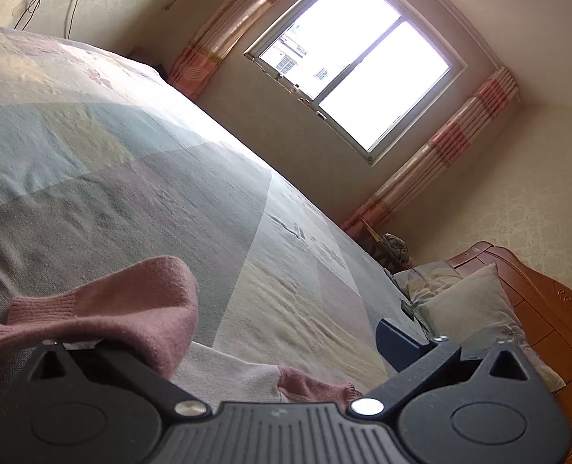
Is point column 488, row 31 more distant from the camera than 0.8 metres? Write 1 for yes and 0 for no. 1
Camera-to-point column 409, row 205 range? 2.42 metres.
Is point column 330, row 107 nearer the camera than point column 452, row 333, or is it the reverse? Point column 452, row 333.
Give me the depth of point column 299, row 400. 0.28 metres.
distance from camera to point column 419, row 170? 2.22 metres.
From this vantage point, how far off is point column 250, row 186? 0.81 metres.
